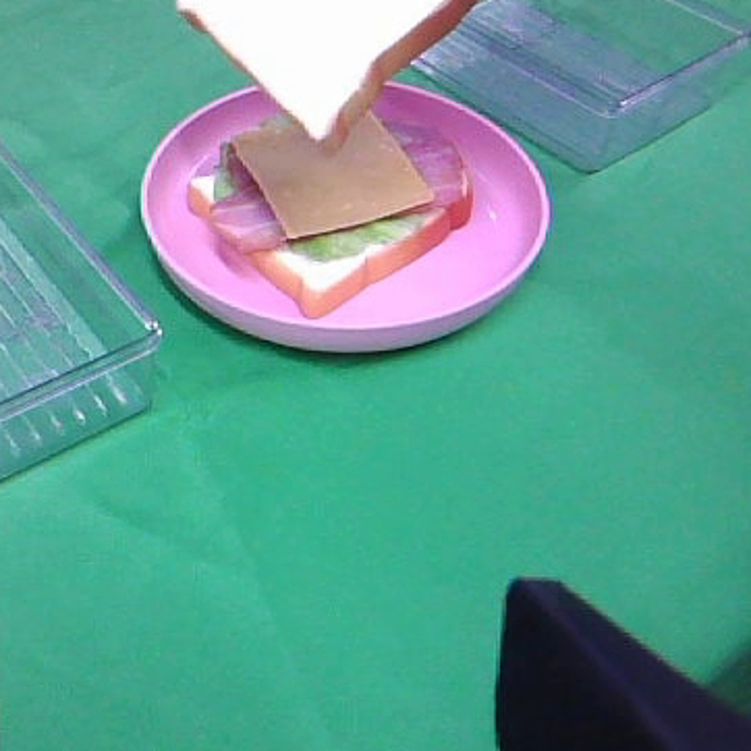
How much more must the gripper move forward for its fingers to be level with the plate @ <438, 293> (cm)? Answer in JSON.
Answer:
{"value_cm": 40.0}
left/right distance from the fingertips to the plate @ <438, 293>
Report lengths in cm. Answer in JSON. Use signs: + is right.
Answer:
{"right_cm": 10.8}
